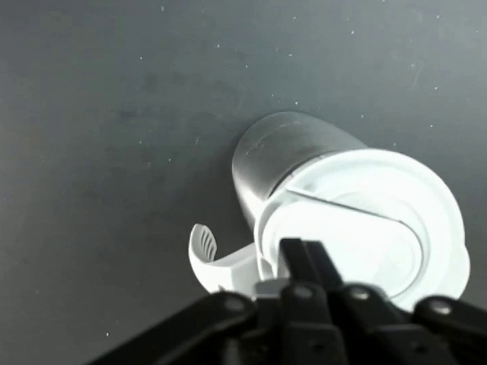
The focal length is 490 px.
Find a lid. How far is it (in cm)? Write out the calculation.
Location: (363, 201)
Edge pixels: (266, 202), (463, 244)
Apparent size = sqrt((463 - 266)**2 + (244 - 202)**2) = 201 px
Real size ~ 8.5 cm
Distance = focal length * real size / apparent size = 490 * 8.5 / 201 = 20.7 cm
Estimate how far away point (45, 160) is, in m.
0.442
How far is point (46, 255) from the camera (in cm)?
46.6
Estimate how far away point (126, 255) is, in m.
0.466
